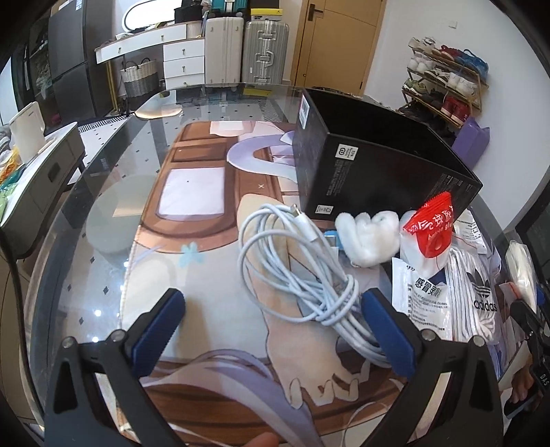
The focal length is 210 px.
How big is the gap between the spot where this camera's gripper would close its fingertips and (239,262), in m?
0.03

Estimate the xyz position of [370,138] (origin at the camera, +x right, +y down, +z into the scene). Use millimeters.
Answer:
(117, -108, 218)

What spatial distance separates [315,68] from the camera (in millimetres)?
1786

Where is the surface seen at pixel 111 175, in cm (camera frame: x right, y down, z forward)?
(-18.3, -6.1, 18.2)

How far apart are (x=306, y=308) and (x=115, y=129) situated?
5.893 feet

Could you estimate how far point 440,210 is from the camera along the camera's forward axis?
115 mm

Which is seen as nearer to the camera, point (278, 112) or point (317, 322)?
point (317, 322)

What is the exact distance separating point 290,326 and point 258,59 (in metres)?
1.83

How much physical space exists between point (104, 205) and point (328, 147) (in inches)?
7.87

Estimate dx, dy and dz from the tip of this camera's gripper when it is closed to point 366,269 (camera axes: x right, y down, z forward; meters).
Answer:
(0.068, -0.005, 0.013)

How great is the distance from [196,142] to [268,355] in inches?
8.99

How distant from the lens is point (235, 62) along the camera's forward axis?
128.5 centimetres

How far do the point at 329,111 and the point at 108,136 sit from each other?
5.384ft

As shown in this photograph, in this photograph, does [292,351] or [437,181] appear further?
[437,181]

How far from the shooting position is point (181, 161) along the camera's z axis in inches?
7.82

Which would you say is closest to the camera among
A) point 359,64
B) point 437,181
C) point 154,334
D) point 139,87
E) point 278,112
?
point 154,334

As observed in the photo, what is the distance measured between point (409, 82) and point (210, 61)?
161.6 centimetres

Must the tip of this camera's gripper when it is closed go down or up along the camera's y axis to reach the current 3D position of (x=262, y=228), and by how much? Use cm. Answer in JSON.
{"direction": "up", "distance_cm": 3.5}

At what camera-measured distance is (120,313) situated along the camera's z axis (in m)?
0.10

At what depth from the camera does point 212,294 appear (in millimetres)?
120

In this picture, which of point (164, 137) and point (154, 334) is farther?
point (164, 137)

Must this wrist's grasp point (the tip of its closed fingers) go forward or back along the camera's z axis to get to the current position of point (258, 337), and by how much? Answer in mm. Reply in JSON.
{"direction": "back", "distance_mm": 23}

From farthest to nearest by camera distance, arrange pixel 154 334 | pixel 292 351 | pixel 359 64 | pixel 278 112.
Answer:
pixel 359 64 → pixel 278 112 → pixel 292 351 → pixel 154 334

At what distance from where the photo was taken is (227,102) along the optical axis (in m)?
0.34

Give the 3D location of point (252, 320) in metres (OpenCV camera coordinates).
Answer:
(-0.012, 0.053, 0.114)

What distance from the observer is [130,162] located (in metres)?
0.20

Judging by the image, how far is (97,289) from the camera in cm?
10.6
